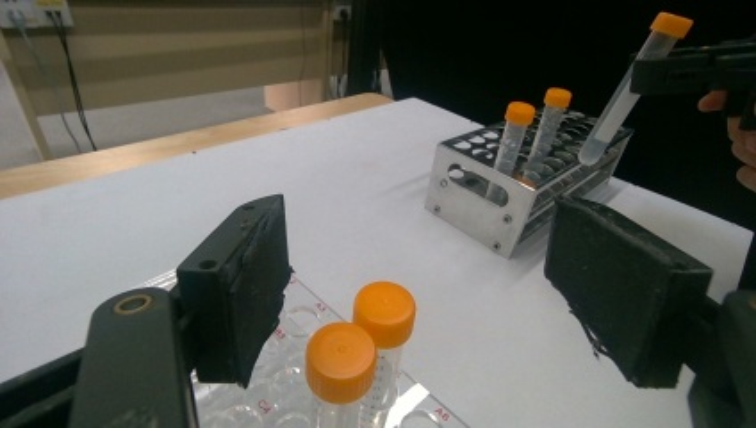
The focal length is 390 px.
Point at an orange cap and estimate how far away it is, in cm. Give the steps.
Position in the image: (384, 300)
Opposite edges: (384, 282), (384, 348)
Span in pixels = 348 − 282 = 66 px
Real span ≈ 2.2 cm
Depth = focal length × real span / span in pixels = 390 × 2.2 / 66 = 13.0 cm
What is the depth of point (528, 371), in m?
0.253
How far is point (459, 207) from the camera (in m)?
0.366
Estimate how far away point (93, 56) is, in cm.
127.4
